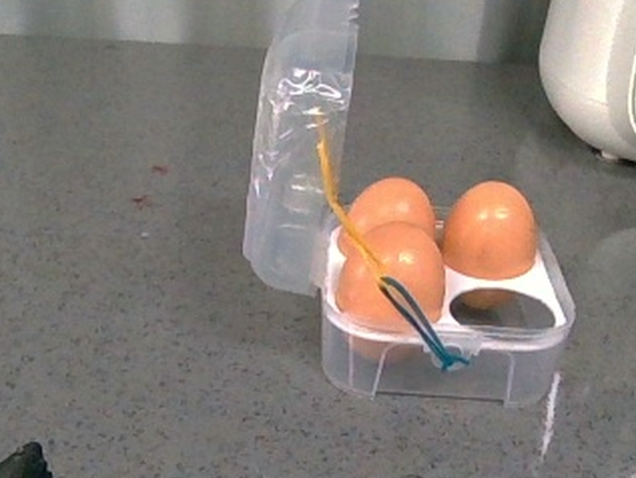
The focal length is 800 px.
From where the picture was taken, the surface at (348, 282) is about 32 cm away.
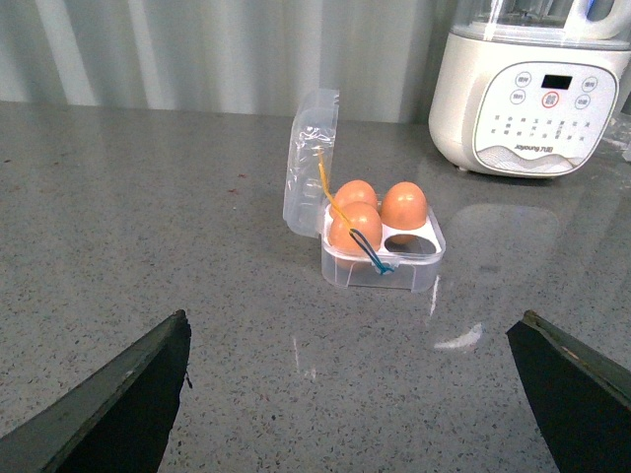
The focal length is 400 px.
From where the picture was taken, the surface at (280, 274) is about 34 cm away.
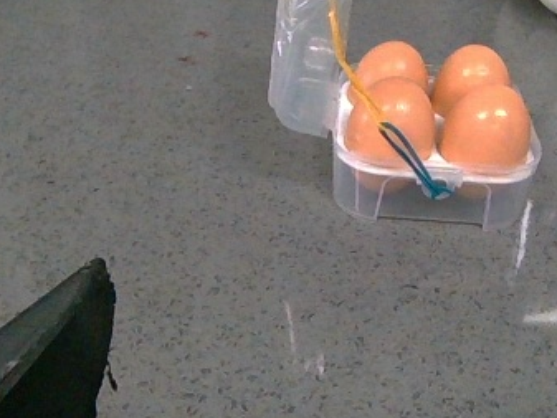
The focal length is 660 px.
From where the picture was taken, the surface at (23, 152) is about 37 cm away.
